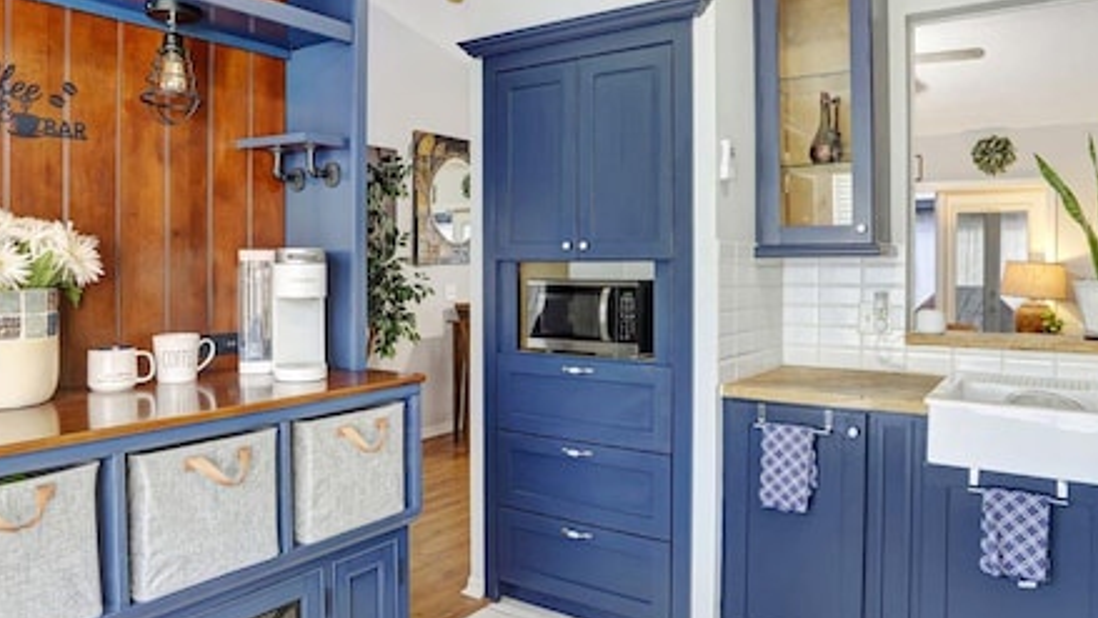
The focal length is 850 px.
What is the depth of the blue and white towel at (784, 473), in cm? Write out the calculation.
Endpoints: (787, 424), (787, 513)
Physical size ≈ 27.8 cm
Size in pixels = 513 - 424 = 89 px
Depth = focal length × physical size / size in pixels = 850 × 27.8 / 89 = 265.5 cm
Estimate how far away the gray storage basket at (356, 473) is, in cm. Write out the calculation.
Endpoints: (402, 403), (299, 544)
Physical size ≈ 39.9 cm
Size in pixels = √((402 - 299)² + (544 - 403)²) = 175 px
Depth = focal length × physical size / size in pixels = 850 × 39.9 / 175 = 193.8 cm
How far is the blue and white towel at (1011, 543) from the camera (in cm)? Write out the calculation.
Endpoints: (1018, 489), (1018, 587)
Physical size ≈ 26.2 cm
Size in pixels = 587 - 489 = 98 px
Depth = focal length × physical size / size in pixels = 850 × 26.2 / 98 = 227.2 cm
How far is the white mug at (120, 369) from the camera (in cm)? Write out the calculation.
Endpoints: (86, 369), (155, 369)
Physical size ≈ 15.1 cm
Size in pixels = 155 - 86 = 69 px
Depth = focal length × physical size / size in pixels = 850 × 15.1 / 69 = 186.0 cm
